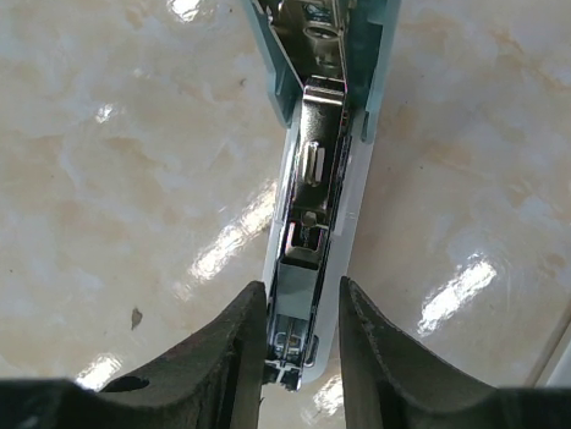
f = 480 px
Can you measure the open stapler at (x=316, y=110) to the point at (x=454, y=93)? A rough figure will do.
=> Best guess: 6 cm.
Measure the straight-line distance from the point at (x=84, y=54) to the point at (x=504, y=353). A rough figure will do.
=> 19 cm or so.
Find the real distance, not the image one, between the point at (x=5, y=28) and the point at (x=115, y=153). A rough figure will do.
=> 6 cm or so.
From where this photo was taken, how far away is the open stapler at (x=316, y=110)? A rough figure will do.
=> Approximately 13 cm.
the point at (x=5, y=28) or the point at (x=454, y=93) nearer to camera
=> It's the point at (x=454, y=93).
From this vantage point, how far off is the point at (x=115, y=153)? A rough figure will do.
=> Depth: 19 cm.
